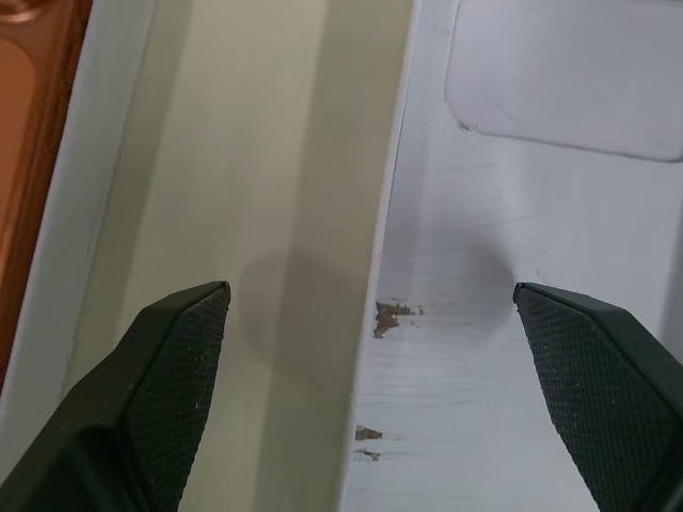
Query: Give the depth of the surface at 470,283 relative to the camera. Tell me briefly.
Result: Relative to the camera, the surface at 470,283 sits at a depth of 0.107 m.
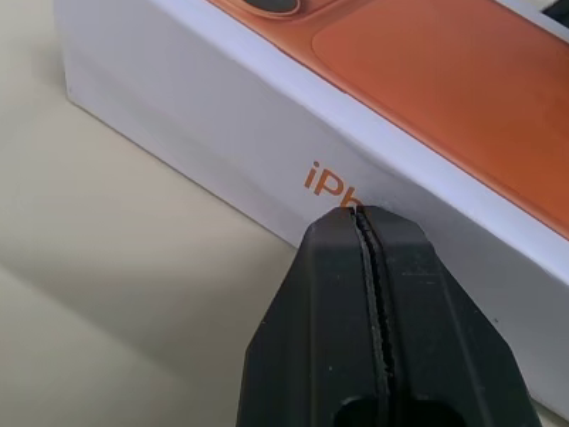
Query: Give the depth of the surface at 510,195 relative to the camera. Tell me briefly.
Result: Relative to the camera, the surface at 510,195 sits at a depth of 0.093 m.
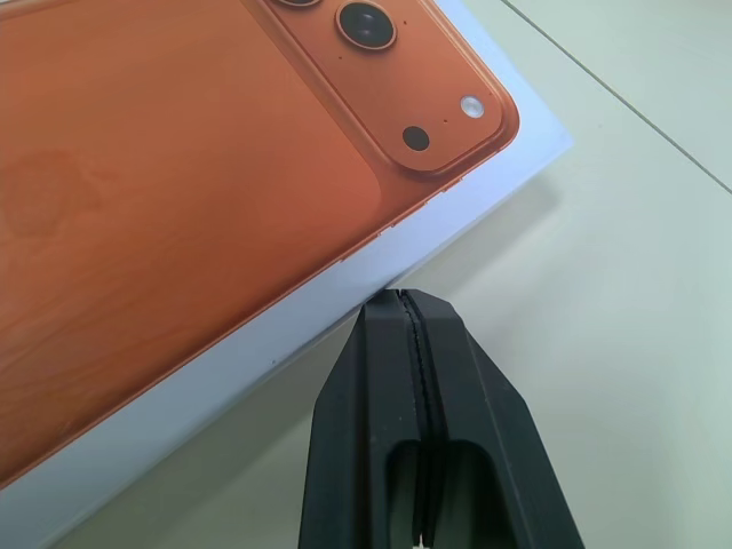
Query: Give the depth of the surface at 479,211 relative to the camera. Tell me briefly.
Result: Relative to the camera, the surface at 479,211 sits at a depth of 0.104 m.
